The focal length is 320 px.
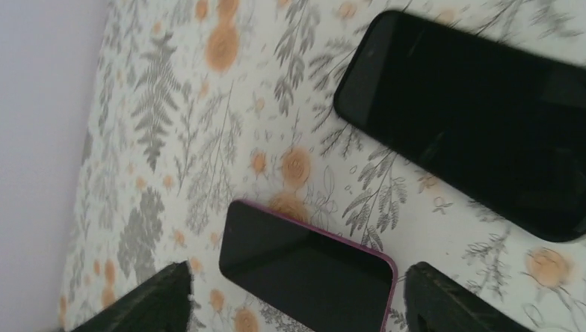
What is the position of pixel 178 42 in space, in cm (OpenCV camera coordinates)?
(-12.3, -13.3, 34.5)

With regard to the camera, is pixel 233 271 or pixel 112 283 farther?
pixel 112 283

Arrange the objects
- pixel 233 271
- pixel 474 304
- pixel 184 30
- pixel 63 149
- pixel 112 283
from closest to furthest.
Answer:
pixel 474 304, pixel 233 271, pixel 184 30, pixel 112 283, pixel 63 149

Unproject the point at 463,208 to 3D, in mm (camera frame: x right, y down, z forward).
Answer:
(96, 24, 183)

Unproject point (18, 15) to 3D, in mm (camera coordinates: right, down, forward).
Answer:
(-334, -183, 387)

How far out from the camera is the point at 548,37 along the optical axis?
0.16m

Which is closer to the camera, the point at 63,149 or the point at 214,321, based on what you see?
the point at 214,321

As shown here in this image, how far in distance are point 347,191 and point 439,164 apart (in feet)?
0.21

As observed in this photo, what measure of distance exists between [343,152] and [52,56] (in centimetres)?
43.1

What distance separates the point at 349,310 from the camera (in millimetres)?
215

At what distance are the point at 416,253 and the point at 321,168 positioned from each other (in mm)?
85

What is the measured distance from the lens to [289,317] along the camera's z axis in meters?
0.25

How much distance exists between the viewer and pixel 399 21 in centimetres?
19.6

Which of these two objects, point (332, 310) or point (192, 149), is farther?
point (192, 149)

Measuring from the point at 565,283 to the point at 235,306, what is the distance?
0.24 m

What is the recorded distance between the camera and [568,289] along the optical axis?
0.510 ft

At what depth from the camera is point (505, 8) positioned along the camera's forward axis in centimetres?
17.2

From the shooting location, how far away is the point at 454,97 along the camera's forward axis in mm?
177

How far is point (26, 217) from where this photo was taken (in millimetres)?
464

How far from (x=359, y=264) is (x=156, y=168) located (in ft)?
0.84

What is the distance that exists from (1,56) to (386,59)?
1.502ft

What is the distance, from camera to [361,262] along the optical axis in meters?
0.21

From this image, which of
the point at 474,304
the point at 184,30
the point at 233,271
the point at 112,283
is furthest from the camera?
the point at 112,283
